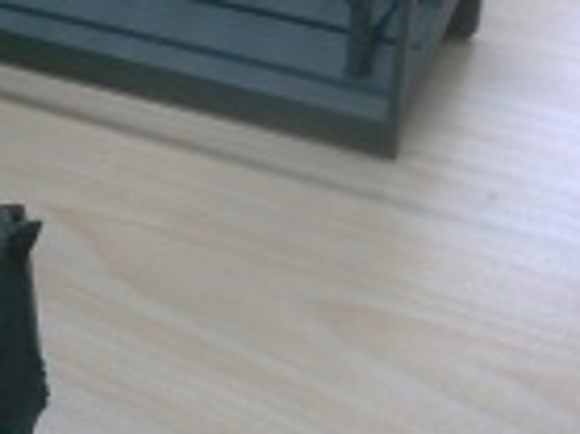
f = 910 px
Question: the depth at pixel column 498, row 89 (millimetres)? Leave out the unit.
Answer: 324

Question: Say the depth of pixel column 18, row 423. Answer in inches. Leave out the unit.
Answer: 3.6

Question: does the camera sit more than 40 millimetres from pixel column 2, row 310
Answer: yep

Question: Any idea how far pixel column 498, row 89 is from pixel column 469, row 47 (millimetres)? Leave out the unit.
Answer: 32

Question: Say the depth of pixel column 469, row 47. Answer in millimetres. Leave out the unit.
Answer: 349

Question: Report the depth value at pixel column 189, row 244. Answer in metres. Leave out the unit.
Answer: 0.254

